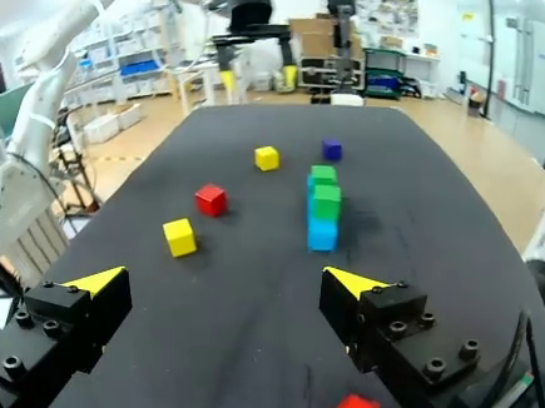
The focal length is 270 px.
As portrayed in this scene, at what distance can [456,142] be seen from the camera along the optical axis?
7.675 feet

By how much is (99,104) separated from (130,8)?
2007 mm

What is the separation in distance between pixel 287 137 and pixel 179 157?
0.24 m

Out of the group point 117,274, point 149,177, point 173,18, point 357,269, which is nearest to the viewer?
point 117,274

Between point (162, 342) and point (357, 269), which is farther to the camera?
point (357, 269)

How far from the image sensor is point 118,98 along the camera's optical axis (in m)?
3.49

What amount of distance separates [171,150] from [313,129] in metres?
0.34

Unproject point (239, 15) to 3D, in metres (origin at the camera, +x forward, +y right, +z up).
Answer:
(0.321, -0.040, 0.280)

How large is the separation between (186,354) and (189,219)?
0.20 meters

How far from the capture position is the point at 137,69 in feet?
11.98

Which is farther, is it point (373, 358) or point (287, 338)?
point (287, 338)

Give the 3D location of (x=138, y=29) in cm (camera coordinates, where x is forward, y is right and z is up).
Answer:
(333.5, -219.3, 295.9)

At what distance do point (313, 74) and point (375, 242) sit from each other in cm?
362.4

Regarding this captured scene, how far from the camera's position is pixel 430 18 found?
3.17 meters

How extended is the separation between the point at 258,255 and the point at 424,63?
197.55 inches

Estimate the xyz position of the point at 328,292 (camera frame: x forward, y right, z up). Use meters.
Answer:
(0.104, 0.024, -0.037)

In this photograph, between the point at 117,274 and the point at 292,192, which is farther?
the point at 292,192

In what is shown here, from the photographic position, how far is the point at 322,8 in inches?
131.69

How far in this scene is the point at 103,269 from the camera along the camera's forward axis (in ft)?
0.91

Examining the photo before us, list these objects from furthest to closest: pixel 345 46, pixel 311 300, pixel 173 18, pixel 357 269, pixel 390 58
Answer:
1. pixel 390 58
2. pixel 173 18
3. pixel 345 46
4. pixel 357 269
5. pixel 311 300

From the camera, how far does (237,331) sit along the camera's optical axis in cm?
23.1

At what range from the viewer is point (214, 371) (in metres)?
0.20

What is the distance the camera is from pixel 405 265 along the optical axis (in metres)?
0.29
